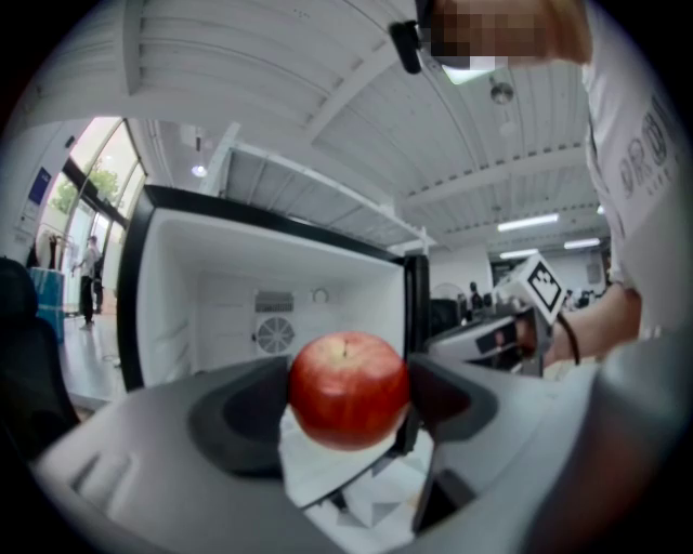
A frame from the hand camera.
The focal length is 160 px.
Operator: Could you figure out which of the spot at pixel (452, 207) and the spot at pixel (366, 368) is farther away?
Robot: the spot at pixel (452, 207)
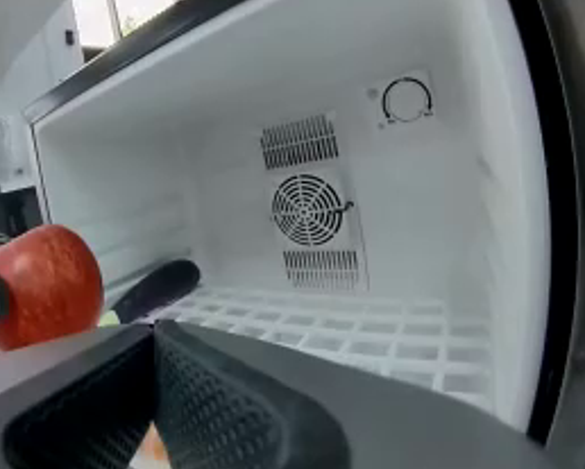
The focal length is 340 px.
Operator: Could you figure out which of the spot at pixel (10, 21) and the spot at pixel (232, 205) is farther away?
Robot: the spot at pixel (10, 21)
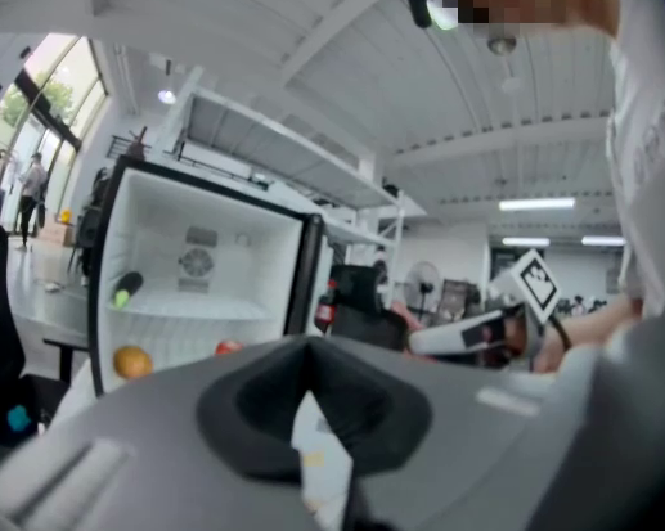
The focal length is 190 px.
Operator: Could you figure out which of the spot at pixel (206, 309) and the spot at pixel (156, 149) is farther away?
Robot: the spot at pixel (156, 149)
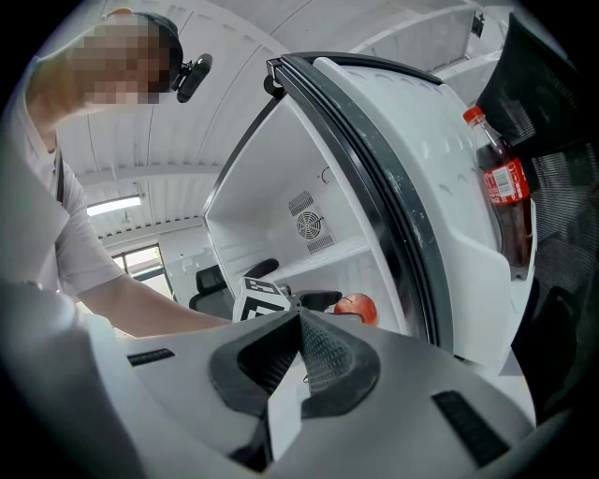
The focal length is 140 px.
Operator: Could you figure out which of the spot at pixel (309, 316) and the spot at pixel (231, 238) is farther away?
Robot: the spot at pixel (231, 238)
